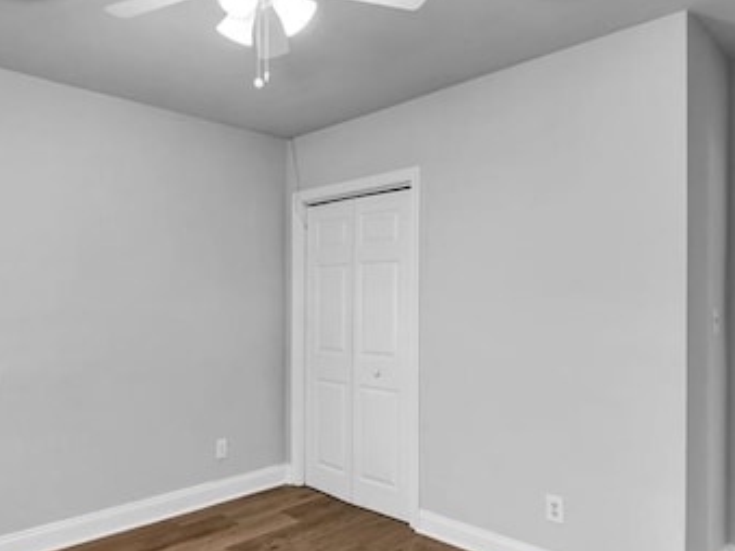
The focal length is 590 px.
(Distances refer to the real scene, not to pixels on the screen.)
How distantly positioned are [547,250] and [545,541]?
55.0 inches

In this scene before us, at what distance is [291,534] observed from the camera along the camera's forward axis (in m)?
3.24

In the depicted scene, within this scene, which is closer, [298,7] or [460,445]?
[298,7]

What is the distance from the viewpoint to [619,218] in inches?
112

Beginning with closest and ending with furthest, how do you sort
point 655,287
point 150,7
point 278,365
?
1. point 150,7
2. point 655,287
3. point 278,365

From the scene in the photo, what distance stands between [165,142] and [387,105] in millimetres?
1348

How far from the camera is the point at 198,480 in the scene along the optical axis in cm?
353

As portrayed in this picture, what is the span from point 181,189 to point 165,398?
129 centimetres

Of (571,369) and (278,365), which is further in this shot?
(278,365)

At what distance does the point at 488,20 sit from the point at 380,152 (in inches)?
47.1

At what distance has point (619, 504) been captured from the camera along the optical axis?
9.17ft

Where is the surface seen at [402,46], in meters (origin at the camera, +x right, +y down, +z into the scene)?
(0.13, -1.05, 2.85)

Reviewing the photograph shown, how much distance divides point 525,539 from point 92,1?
312 centimetres

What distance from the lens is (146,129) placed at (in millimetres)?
3350

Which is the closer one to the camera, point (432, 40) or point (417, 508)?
point (432, 40)

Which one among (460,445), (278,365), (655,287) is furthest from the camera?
(278,365)

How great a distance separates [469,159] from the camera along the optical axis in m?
3.33

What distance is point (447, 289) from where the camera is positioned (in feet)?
11.1

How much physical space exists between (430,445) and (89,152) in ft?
8.23

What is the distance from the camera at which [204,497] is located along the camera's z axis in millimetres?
3530

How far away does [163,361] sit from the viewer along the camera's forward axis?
11.1 ft

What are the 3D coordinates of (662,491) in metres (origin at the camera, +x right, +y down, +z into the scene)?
(1.20, 0.91, 2.70)

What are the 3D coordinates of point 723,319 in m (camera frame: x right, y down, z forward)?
(1.63, 0.22, 3.16)
